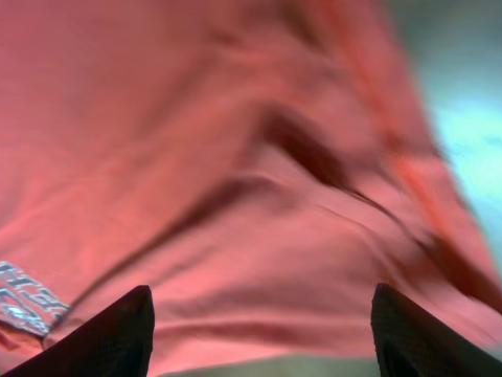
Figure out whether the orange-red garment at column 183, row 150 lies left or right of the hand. left
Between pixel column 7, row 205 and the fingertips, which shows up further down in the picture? the fingertips
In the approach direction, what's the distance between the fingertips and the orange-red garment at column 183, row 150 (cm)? 8.2
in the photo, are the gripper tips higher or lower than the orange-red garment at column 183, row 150 lower
